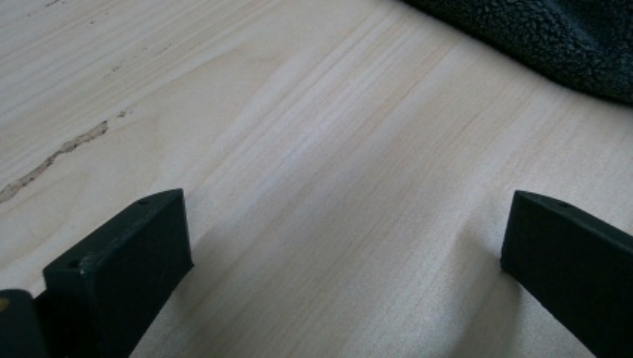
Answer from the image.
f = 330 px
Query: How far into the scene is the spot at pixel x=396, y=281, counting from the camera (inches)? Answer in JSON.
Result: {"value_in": 3.8}
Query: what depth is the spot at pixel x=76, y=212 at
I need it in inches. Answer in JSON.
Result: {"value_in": 4.1}
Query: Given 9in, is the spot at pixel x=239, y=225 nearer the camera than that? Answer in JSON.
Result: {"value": true}
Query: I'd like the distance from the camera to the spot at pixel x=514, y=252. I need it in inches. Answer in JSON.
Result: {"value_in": 3.3}
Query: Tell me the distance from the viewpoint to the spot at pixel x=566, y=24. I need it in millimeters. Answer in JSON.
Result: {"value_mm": 123}
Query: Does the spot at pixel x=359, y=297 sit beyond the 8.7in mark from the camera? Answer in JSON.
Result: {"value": false}
